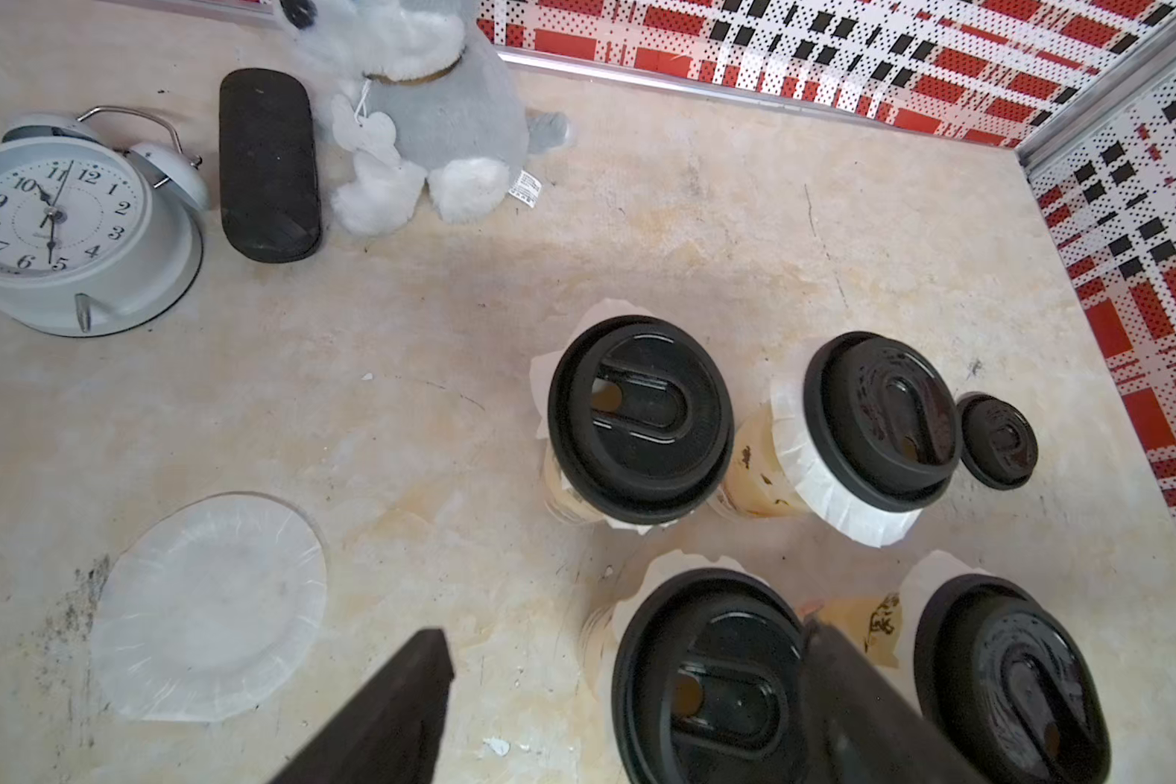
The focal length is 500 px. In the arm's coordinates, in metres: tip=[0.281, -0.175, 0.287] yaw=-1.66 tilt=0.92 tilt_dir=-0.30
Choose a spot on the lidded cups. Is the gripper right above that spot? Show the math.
Lidded cups: pixel (639, 411)
Where the gripper would land: (515, 621)
Error right in the picture ≈ 0.033 m
Error up in the picture ≈ 0.080 m
Picture right, in the arm's axes = (cos(yaw), sin(yaw)) = (cos(-1.66), sin(-1.66)) = (-0.089, -0.996)
Picture up, in the arm's axes = (-sin(yaw), cos(yaw)) = (0.996, -0.089)
Move = error right × picture right + error up × picture up = 0.033 × (-0.089, -0.996) + 0.080 × (0.996, -0.089) = (0.077, -0.040) m
New position = tip + move = (0.281, -0.175) + (0.077, -0.040) = (0.358, -0.215) m
Distance to move = √(0.077² + (-0.040)²) = 0.087 m
Lined up (within 0.02 m)? 0.087 ≥ 0.02, so no
